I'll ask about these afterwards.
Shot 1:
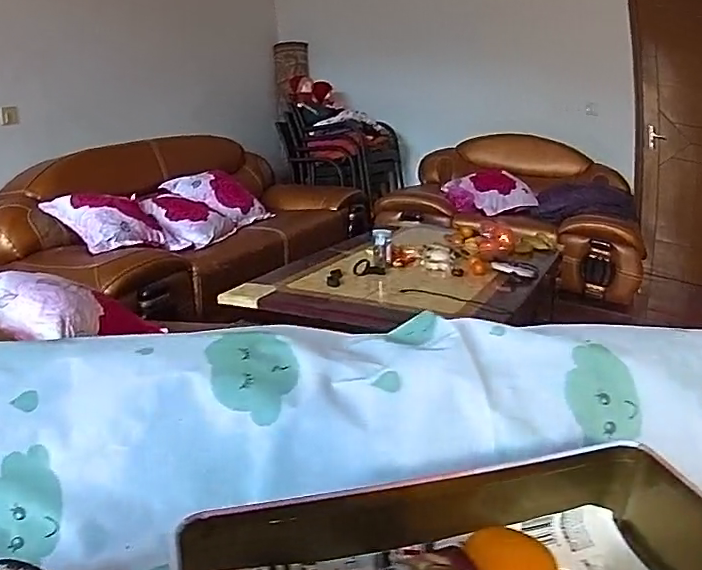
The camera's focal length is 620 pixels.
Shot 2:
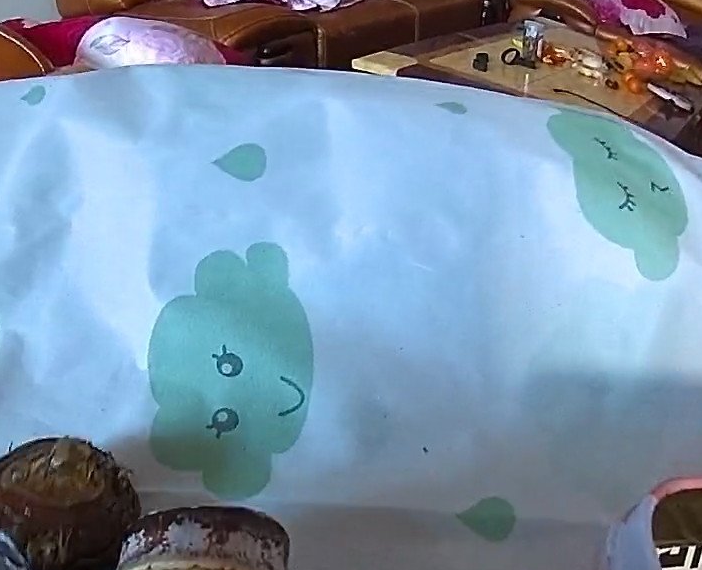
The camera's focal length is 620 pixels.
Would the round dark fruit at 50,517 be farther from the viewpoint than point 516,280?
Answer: no
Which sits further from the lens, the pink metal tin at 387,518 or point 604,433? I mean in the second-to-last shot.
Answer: point 604,433
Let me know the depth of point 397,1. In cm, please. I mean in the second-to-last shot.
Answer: 421 cm
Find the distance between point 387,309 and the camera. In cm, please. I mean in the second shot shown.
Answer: 16 cm
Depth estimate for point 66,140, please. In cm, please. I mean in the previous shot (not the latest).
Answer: 282 cm
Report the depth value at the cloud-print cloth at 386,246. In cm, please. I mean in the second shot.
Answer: 16 cm
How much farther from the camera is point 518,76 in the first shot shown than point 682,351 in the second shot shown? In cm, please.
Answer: 391 cm
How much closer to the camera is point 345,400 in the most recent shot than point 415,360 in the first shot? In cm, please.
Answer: 14 cm
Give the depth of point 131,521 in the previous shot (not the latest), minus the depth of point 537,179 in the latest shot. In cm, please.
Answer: 7 cm
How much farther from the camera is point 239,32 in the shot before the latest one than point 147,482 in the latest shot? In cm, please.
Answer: 397 cm
